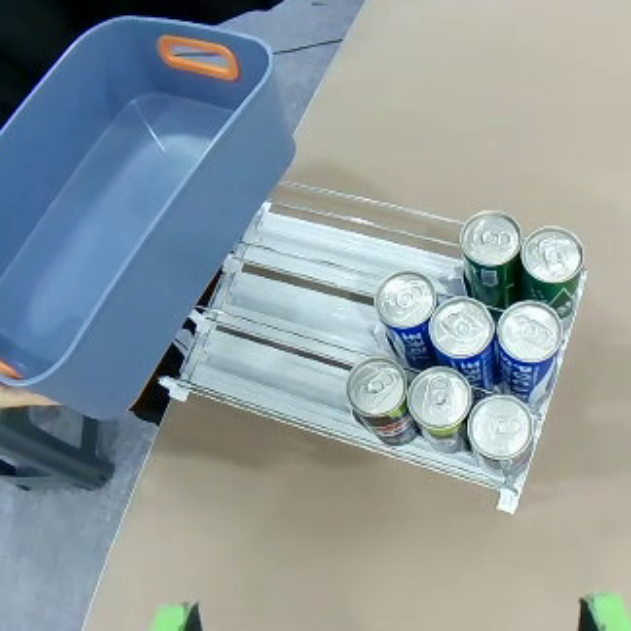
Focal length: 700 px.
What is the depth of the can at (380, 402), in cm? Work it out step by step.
True size: about 4.2 cm
Edge pixels: (354, 408), (405, 397)
Apparent size = sqrt((405 - 354)^2 + (408 - 397)^2) = 52 px
Depth = focal length * true size / apparent size = 700 * 4.2 / 52 = 56.5 cm
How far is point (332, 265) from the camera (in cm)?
73.5
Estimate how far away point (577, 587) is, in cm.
61.9
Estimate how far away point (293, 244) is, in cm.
75.1
